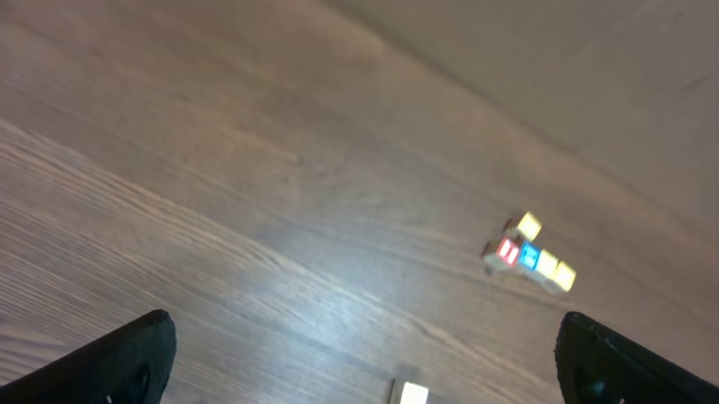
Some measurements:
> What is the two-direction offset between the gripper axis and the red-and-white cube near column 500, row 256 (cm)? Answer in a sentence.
The in-plane displacement from the gripper axis to the red-and-white cube near column 500, row 256 amounts to 18.4 cm to the right and 20.4 cm down.
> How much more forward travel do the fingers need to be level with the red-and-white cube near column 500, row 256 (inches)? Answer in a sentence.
Projected onto the approach axis, the distance from the fingertips to the red-and-white cube near column 500, row 256 comes to 13.1 in.
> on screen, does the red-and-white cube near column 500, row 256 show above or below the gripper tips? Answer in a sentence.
The red-and-white cube near column 500, row 256 appears above the gripper tips in the image.
